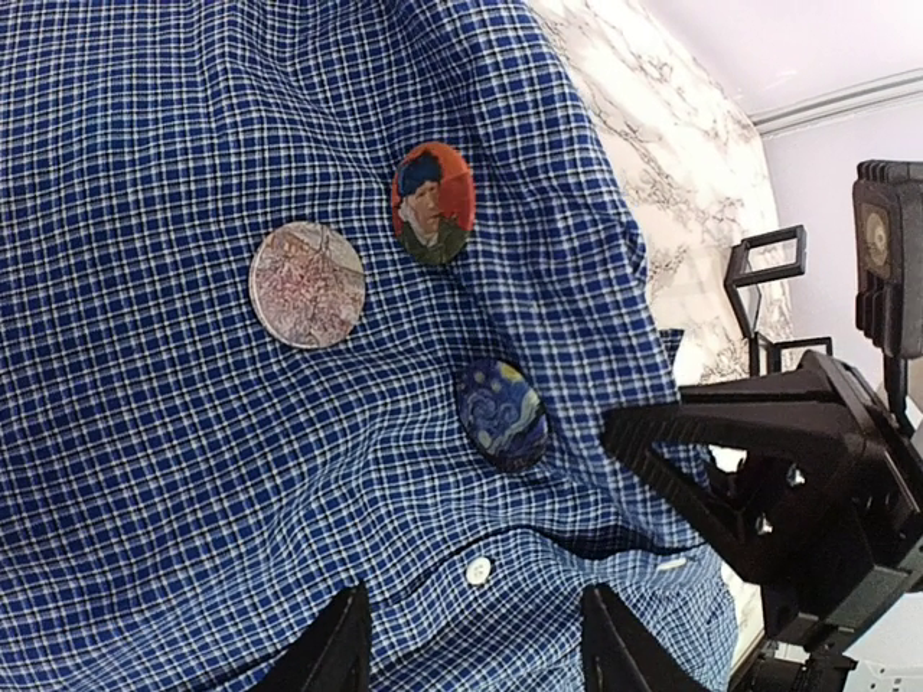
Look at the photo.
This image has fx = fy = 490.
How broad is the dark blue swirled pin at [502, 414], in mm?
46 millimetres
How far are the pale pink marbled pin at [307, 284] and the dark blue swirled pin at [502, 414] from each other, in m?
0.086 metres
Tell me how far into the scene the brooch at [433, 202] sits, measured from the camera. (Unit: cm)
16.7 centimetres
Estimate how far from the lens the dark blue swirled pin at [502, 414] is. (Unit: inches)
7.2 inches
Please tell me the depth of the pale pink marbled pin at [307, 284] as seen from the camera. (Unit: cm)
16.0 centimetres
